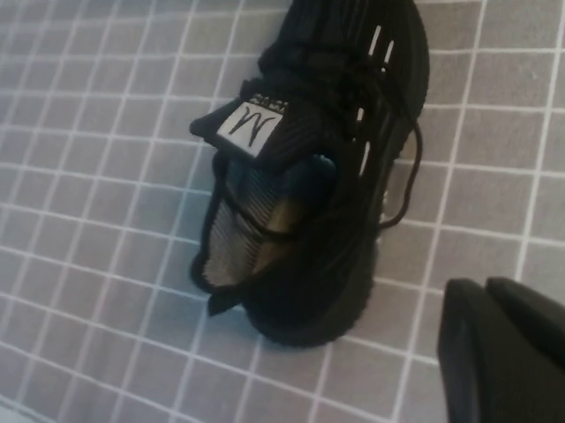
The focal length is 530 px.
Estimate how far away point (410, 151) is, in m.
0.35
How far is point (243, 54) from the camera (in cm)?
43.1
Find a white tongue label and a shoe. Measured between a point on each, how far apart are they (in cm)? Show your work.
White tongue label: pixel (252, 123), depth ~ 29.1 cm
Shoe: pixel (311, 138), depth ~ 28.8 cm
Offset in the image plane ~ 3.3 cm
Depth offset = 29.1 - 28.8 = 0.3 cm
Distance = sqrt(offset in the image plane**2 + depth offset**2) = sqrt(3.3**2 + 0.3**2) = 3.3 cm
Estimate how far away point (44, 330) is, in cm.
43.5
